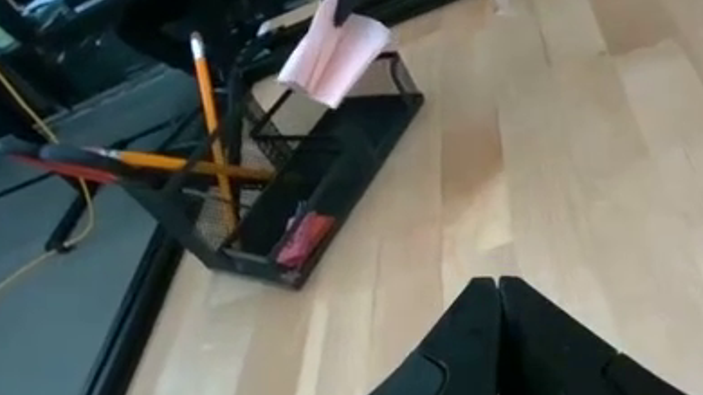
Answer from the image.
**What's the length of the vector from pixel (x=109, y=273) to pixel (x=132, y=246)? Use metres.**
0.131

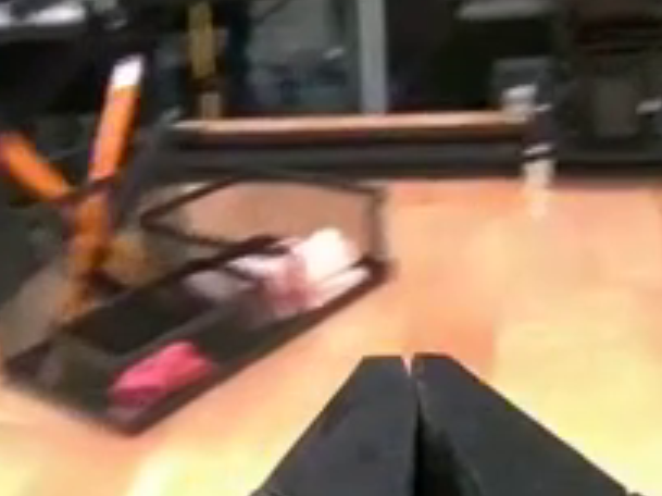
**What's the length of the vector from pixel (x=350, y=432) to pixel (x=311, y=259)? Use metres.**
0.486

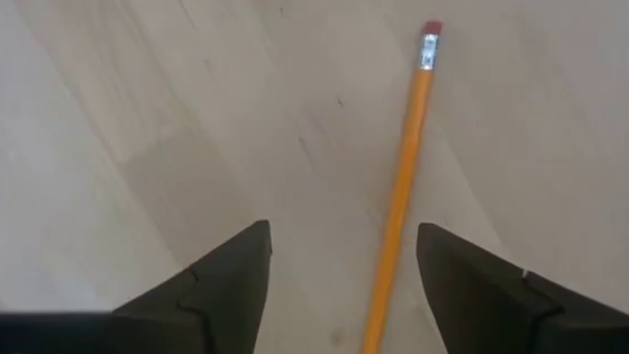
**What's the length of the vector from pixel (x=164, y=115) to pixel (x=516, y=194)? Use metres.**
0.166

